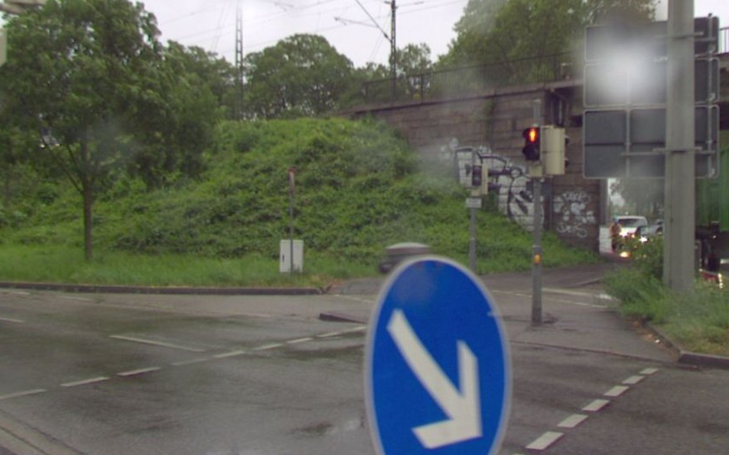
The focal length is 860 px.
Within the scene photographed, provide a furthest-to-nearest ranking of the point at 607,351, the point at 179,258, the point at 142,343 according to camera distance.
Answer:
the point at 179,258
the point at 142,343
the point at 607,351

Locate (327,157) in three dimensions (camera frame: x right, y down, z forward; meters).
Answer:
(-1.42, -2.66, 33.52)

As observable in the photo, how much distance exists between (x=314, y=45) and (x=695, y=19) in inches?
2681

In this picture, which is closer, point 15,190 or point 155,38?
point 155,38

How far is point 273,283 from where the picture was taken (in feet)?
70.8

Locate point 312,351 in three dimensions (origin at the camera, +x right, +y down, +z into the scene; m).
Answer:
(-0.64, 1.52, 10.95)

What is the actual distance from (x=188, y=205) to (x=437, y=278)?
13.4m

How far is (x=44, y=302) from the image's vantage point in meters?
20.3

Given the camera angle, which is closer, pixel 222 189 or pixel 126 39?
pixel 126 39

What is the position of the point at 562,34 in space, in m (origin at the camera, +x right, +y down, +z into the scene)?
(13.31, -12.63, 56.68)

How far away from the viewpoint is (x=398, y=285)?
75.4 ft

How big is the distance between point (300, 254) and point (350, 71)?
180 ft

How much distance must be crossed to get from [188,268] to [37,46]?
7.82 meters

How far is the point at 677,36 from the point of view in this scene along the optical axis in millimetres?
13305

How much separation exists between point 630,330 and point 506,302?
6166mm

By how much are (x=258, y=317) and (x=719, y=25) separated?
9.27 metres

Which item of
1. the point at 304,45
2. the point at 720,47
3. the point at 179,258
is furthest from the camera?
the point at 304,45

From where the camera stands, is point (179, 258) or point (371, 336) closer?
point (371, 336)

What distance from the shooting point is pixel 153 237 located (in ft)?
101

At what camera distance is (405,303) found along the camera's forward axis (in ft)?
61.9

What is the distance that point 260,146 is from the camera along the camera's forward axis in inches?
1445

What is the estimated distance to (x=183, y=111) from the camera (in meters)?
26.9

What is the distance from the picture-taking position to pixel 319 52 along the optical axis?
257ft
